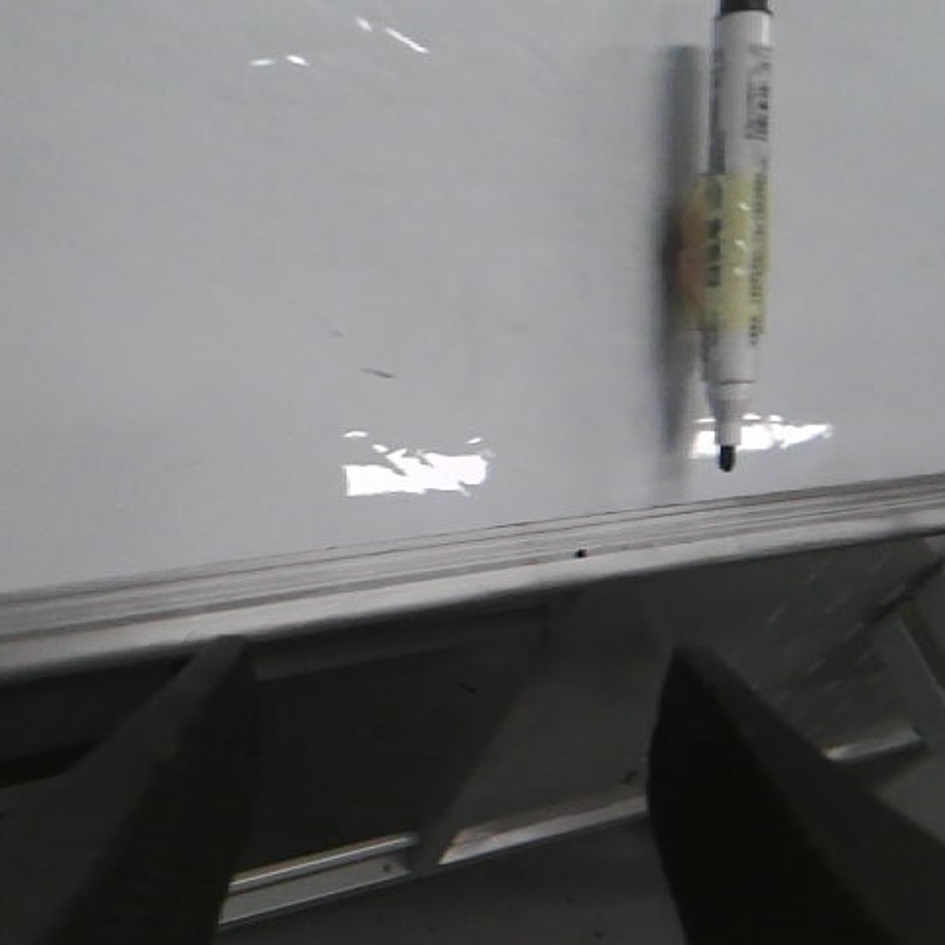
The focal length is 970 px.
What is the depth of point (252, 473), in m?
0.247
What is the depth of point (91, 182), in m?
0.228
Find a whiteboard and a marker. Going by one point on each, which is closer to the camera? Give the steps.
Whiteboard: at (213, 280), depth ≈ 24.0 cm
Marker: at (737, 186), depth ≈ 27.4 cm
Comparison: 24.0 < 27.4
Answer: whiteboard
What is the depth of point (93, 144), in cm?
22.8
